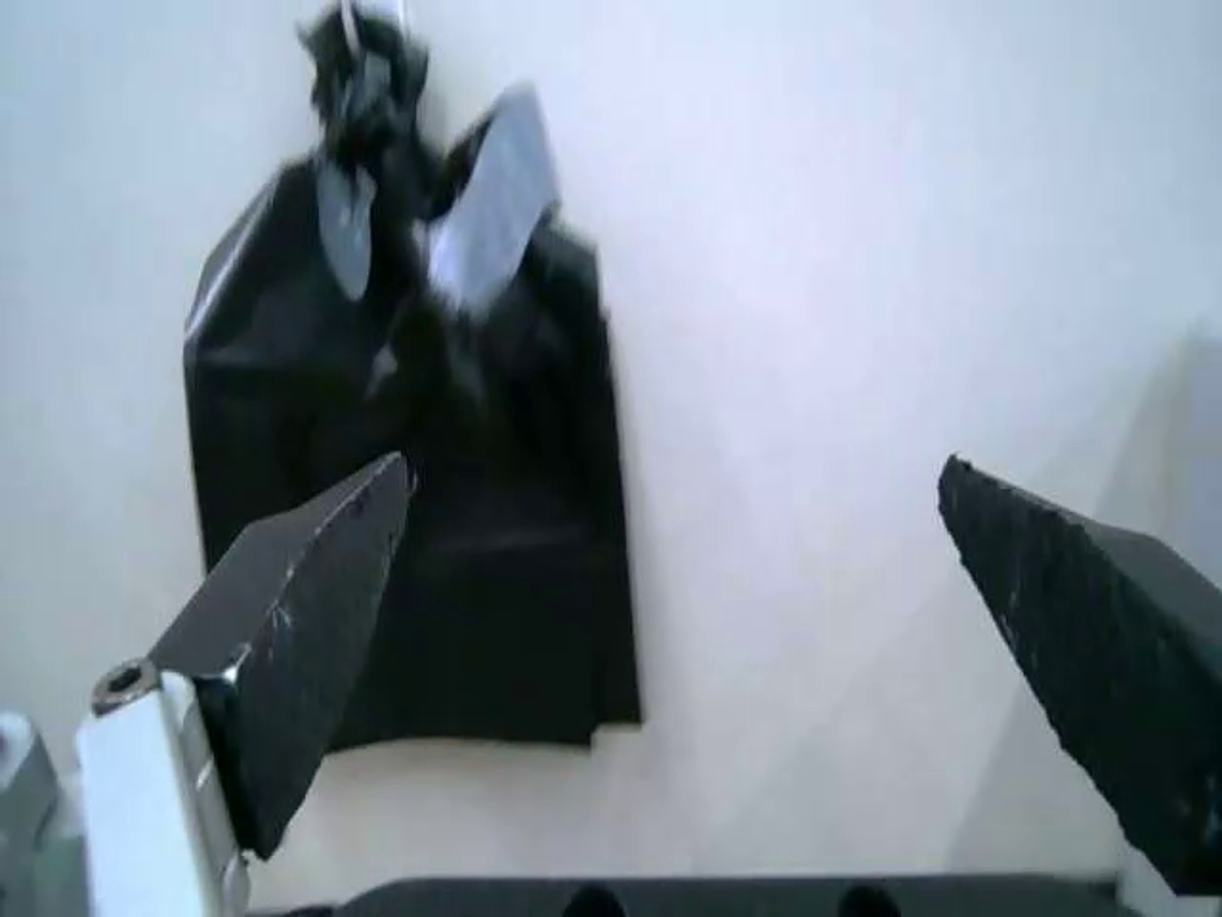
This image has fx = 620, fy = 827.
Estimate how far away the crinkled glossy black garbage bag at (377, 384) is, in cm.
46.1
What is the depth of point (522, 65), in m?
0.441
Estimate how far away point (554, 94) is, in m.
0.443
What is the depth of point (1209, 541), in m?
0.417
